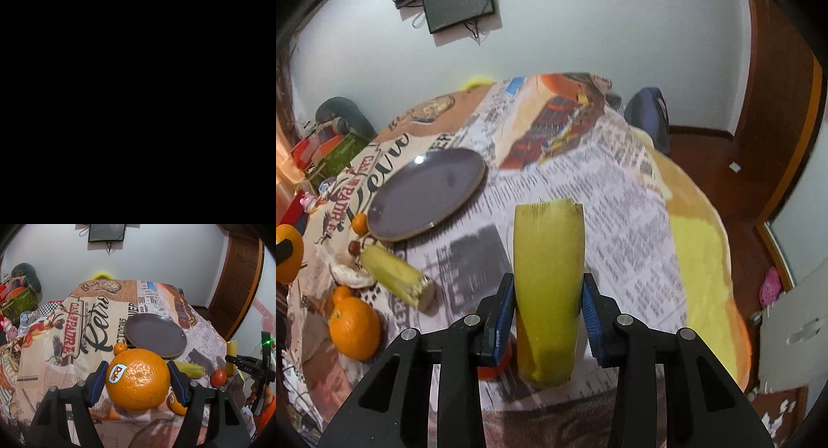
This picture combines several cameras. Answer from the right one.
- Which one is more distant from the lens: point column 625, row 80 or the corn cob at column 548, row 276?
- I think point column 625, row 80.
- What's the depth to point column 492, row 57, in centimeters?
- Close to 93.2 cm.
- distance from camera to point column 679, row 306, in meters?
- About 0.141 m.
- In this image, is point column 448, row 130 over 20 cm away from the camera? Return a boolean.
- true
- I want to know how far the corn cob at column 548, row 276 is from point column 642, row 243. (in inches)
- approx 5.0 in
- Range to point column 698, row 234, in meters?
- The camera is 0.198 m from point column 698, row 234.
